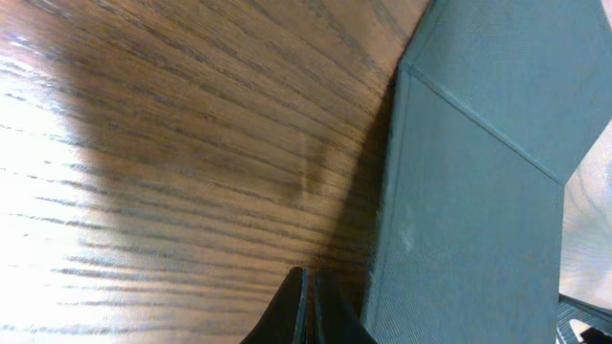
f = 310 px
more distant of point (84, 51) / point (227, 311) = point (227, 311)
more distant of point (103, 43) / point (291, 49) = point (291, 49)
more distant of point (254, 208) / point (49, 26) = point (254, 208)
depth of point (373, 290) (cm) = 10
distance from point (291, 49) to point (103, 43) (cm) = 5
